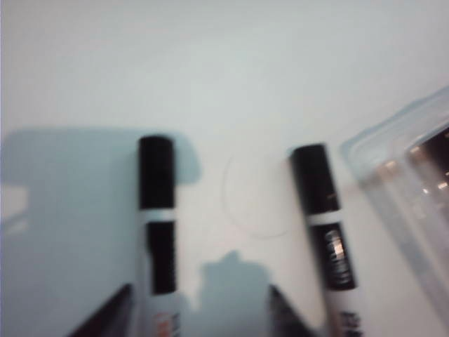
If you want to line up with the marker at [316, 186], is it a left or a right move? right
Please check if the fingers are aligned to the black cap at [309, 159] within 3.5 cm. no
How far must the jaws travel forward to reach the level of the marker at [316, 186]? 5.3 cm
